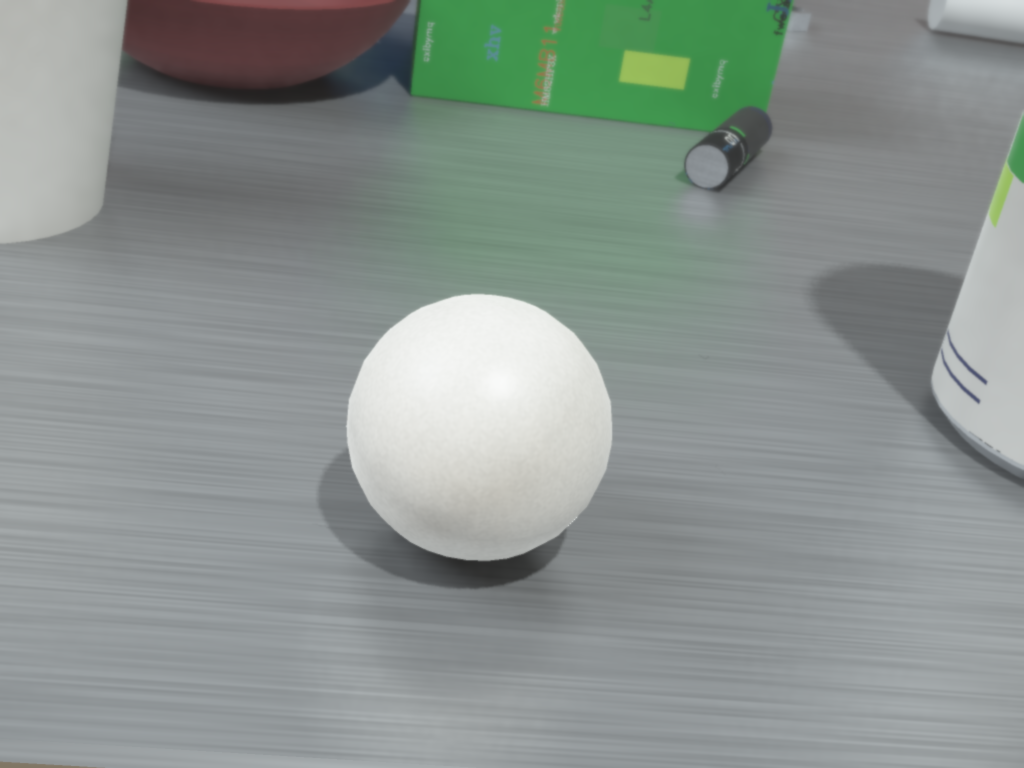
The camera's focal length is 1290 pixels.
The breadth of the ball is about 4.1 centimetres.
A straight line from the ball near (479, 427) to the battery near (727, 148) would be 22.0 centimetres long.
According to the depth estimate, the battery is 38.3 centimetres from the camera.
